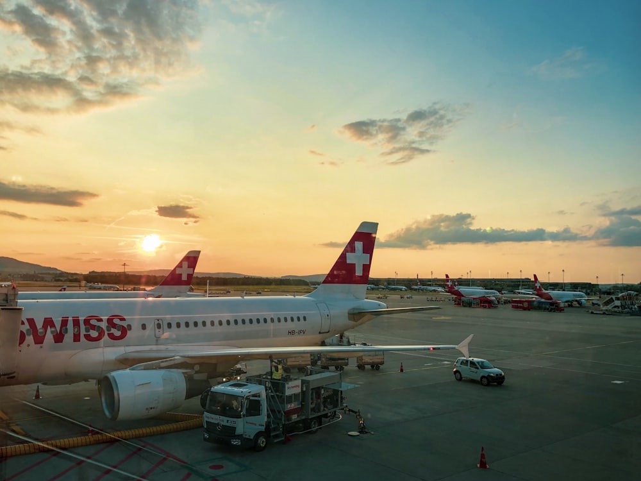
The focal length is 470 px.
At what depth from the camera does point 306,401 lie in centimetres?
1942

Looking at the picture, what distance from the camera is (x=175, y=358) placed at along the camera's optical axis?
2120cm

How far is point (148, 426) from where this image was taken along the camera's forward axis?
20.4 meters

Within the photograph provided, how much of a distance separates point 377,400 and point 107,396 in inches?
522

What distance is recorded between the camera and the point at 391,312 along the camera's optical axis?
95.6 feet

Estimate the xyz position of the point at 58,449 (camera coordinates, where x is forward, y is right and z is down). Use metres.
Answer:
(17.12, -9.57, 7.61)

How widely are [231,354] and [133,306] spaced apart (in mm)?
6979

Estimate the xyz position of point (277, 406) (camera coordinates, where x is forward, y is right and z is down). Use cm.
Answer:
(1861, -172, 657)

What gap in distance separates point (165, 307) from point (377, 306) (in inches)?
594

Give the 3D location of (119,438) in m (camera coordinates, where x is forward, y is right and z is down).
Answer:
(18.48, -7.91, 7.81)

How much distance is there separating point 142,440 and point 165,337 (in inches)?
252

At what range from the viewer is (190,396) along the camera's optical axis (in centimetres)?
2142

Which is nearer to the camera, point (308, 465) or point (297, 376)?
point (308, 465)

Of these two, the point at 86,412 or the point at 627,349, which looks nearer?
the point at 86,412

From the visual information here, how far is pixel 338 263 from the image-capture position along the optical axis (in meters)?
33.8

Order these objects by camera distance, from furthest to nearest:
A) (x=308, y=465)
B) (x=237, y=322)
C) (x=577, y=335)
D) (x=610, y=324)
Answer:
1. (x=610, y=324)
2. (x=577, y=335)
3. (x=237, y=322)
4. (x=308, y=465)

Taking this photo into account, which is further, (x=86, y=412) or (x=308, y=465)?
(x=86, y=412)

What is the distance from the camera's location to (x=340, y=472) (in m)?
15.3

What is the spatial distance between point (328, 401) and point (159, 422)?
25.4 ft

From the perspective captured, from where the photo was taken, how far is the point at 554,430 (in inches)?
790

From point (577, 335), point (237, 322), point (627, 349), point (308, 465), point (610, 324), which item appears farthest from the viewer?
point (610, 324)

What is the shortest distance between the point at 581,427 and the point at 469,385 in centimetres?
874

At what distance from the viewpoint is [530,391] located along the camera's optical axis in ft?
89.4
